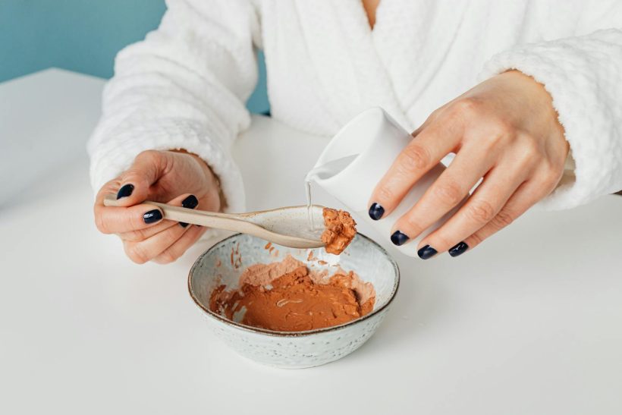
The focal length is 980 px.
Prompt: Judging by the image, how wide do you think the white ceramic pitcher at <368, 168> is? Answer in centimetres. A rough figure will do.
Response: around 6 centimetres

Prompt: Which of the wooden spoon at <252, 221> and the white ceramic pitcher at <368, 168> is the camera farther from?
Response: the wooden spoon

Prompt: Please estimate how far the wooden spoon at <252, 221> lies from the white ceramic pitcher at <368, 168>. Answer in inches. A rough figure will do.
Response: around 5 inches

